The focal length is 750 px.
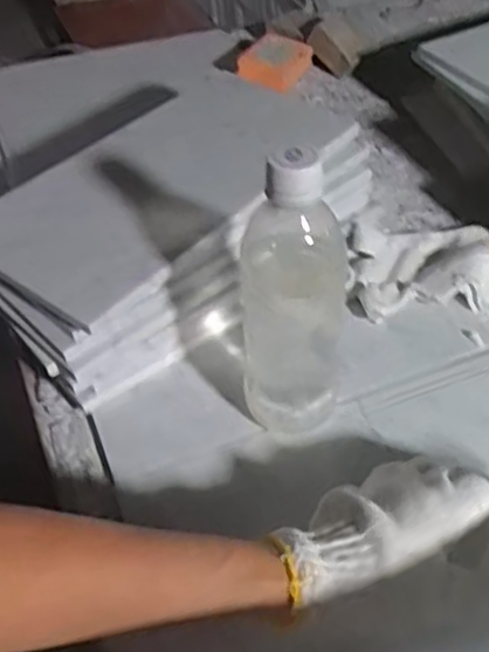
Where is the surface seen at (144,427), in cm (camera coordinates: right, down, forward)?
(-6.9, 7.0, 53.8)

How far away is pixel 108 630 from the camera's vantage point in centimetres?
36.3

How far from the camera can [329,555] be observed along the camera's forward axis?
37.7 cm

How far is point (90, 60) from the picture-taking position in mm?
930

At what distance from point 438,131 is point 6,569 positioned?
618 mm

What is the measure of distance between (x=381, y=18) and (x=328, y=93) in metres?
0.230

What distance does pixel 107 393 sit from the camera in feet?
1.790

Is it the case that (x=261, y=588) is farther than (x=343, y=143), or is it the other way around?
(x=343, y=143)

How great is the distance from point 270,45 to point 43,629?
0.710 m

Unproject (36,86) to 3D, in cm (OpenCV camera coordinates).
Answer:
(-25.8, -30.1, 95.0)

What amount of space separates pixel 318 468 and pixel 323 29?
56.3cm

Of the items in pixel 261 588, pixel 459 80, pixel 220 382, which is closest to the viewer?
pixel 261 588

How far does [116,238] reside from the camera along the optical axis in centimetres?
52.2

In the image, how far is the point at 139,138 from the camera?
0.624m

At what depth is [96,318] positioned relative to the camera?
0.492 metres

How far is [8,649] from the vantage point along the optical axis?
35.7 centimetres

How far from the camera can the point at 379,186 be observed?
72.8cm

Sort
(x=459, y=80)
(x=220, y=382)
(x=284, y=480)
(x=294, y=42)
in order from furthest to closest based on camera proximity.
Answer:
1. (x=294, y=42)
2. (x=459, y=80)
3. (x=220, y=382)
4. (x=284, y=480)

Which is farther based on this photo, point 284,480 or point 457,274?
point 457,274

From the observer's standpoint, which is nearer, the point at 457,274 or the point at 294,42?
the point at 457,274

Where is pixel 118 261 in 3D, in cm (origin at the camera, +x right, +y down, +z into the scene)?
(-8.3, -4.4, 51.0)

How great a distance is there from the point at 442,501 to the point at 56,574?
195 millimetres
